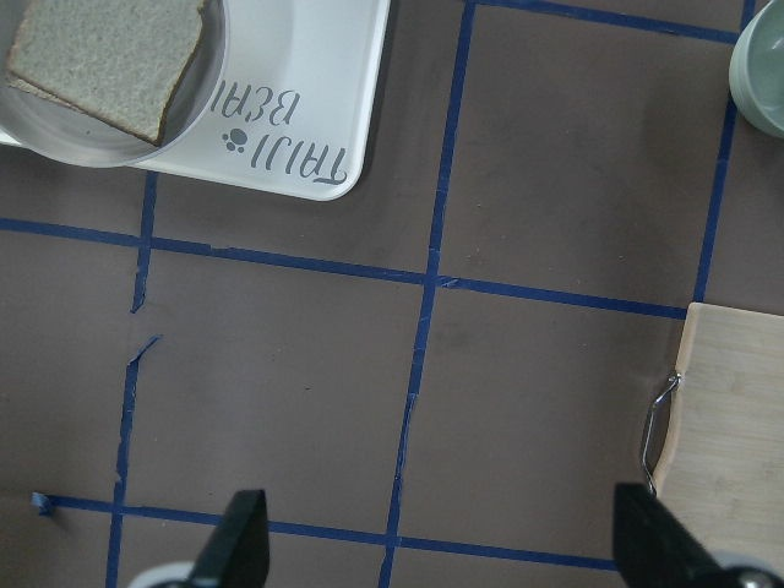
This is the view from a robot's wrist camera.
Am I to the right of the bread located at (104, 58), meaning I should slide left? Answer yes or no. yes
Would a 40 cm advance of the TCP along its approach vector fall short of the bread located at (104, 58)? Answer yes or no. no
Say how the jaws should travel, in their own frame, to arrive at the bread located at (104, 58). 23.0 cm to the left, then 20.4 cm up, then 28.9 cm forward
